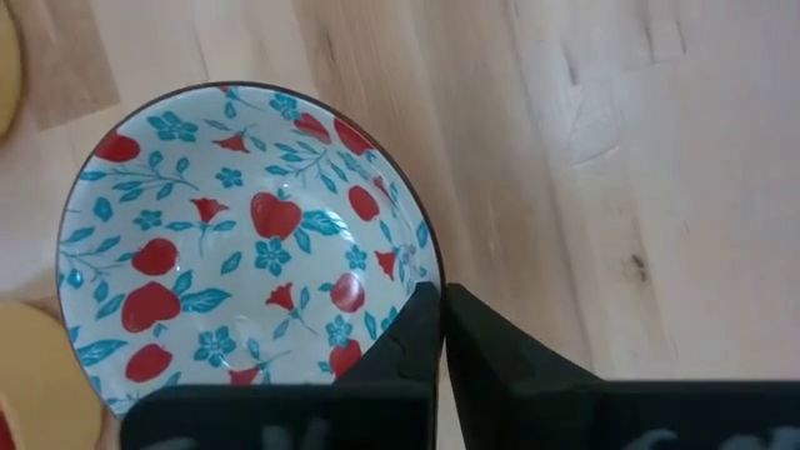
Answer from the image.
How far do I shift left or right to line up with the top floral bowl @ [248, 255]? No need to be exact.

It comes to 7 cm left.

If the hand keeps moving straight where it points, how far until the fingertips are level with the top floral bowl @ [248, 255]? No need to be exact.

About 4 cm along the axis.

